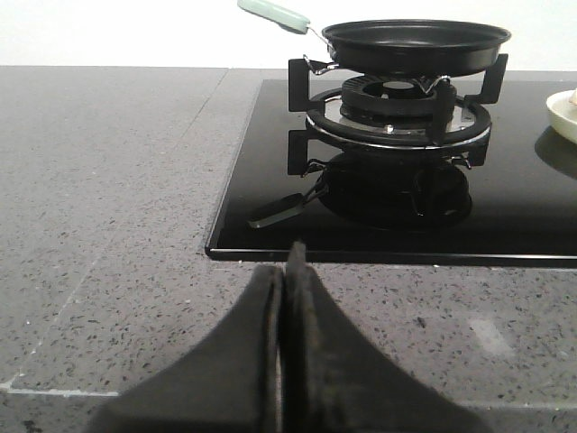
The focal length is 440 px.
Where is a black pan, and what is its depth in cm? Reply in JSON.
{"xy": [413, 49], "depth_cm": 33.9}
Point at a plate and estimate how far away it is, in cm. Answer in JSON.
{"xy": [562, 110], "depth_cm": 42.2}
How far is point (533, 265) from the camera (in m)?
0.240
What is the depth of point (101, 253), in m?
0.252
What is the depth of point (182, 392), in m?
0.060
